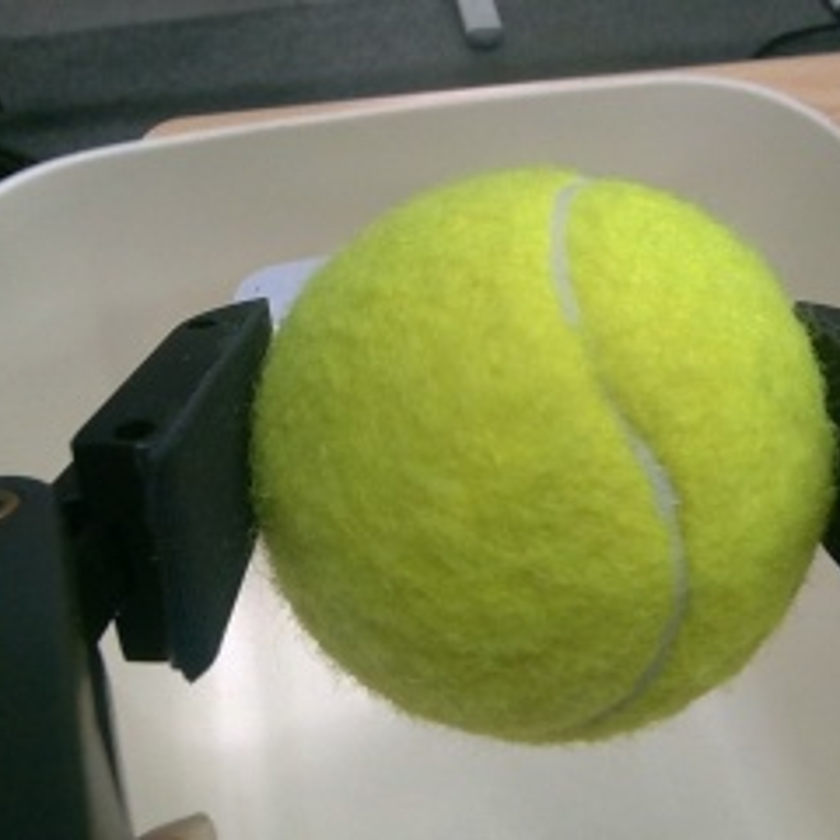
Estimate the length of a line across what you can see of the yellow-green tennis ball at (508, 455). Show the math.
Real span ≈ 6.9 cm
Edges: (253, 455), (831, 455)
Apparent span = 831 - 253 = 578 px
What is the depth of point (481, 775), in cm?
22.4
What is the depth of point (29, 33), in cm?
139.4
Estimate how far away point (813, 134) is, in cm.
15.5
